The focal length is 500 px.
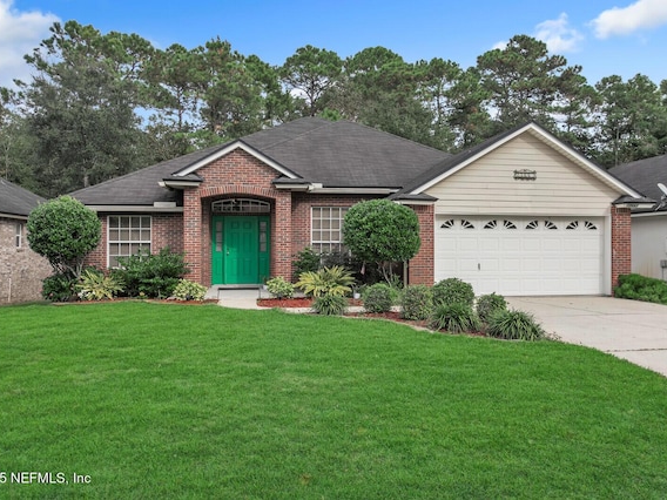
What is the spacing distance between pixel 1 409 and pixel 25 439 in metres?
0.90

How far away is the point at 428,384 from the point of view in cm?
534

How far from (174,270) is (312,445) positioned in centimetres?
979

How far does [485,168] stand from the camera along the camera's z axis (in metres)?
14.2

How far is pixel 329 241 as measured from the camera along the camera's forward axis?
48.4ft

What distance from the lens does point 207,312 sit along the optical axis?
10.1 m

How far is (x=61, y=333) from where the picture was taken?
314 inches

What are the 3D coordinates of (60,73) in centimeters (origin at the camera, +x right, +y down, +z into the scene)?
(-1592, -1031, 2939)

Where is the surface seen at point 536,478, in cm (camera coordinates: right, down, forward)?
(137, 154, 336)

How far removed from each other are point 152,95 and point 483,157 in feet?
87.8

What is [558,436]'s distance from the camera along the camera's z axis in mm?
4037

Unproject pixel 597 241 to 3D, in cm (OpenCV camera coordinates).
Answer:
(779, -26, 1469)

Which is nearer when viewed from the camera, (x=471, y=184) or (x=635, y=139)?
(x=471, y=184)

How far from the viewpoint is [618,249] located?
47.2 ft

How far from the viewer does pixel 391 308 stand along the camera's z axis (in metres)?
10.6

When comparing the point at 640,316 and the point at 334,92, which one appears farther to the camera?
the point at 334,92

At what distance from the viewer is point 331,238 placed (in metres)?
14.8

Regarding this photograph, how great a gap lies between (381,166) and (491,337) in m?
9.21

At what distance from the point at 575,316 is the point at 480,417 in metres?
7.18

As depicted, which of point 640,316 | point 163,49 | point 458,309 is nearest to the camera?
point 458,309

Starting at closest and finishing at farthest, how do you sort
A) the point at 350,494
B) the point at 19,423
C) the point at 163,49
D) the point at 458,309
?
the point at 350,494
the point at 19,423
the point at 458,309
the point at 163,49

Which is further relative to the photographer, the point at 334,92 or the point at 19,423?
the point at 334,92

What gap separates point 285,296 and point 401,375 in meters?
7.35
